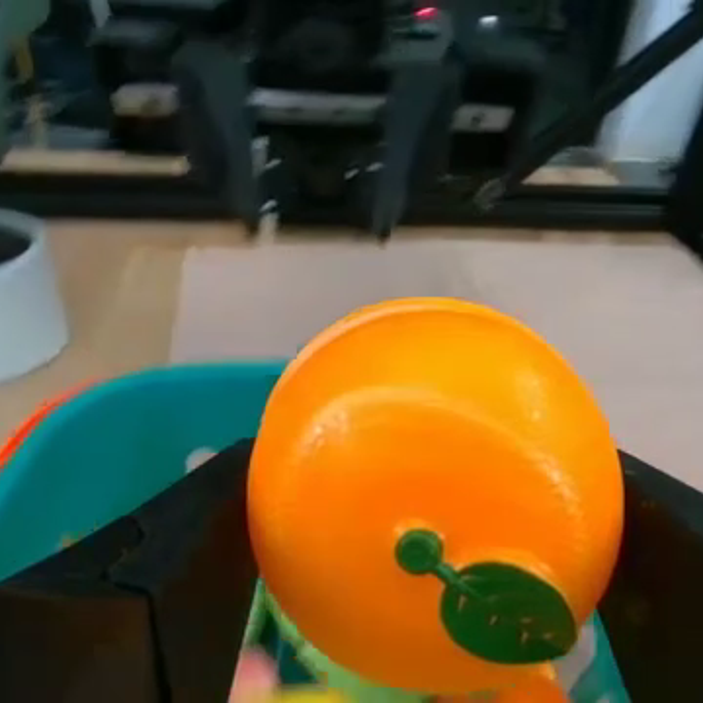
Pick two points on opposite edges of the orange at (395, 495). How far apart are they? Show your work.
True span ~ 4.9 cm
Opposite edges: (248, 495), (623, 495)
Span in pixels = 623 - 248 = 375 px
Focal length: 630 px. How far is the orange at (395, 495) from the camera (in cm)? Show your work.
Depth = focal length * true span / span in pixels = 630 * 4.9 / 375 = 8.2 cm
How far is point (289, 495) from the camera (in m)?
0.080
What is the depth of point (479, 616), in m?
0.075
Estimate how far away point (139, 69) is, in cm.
25.3
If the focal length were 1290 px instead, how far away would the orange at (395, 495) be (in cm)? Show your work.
Depth = focal length * true span / span in pixels = 1290 * 4.9 / 375 = 16.9 cm
